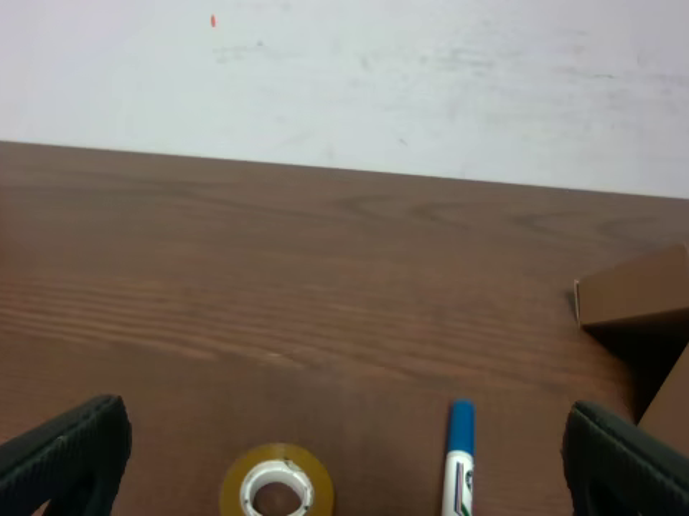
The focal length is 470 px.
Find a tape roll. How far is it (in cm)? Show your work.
Position in the image: (276, 463)
Edge pixels: (224, 479), (330, 479)
Size in the image = 330 - 224 = 106 px
Physical size ≈ 5.3 cm
Depth = focal length * physical size / size in the image = 470 * 5.3 / 106 = 23.5 cm
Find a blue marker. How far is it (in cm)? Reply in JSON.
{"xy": [461, 442], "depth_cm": 26.0}
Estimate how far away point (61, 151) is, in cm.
62.0
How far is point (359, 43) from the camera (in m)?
0.517
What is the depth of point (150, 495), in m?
0.240
